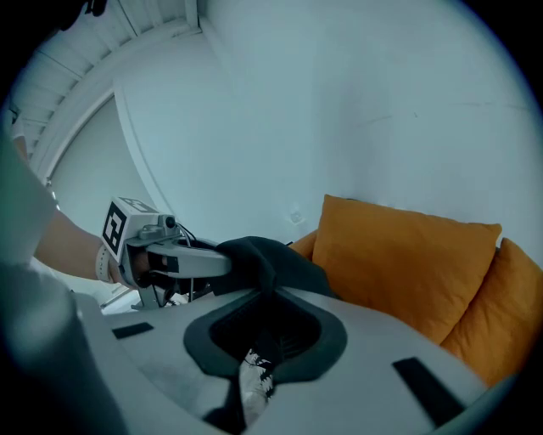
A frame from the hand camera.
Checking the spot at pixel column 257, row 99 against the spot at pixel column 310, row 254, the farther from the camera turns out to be the spot at pixel column 257, row 99.
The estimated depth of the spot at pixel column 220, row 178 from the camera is 970 millimetres.
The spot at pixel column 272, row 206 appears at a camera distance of 1160 millimetres.
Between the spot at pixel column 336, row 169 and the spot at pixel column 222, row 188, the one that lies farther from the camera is the spot at pixel column 222, row 188.
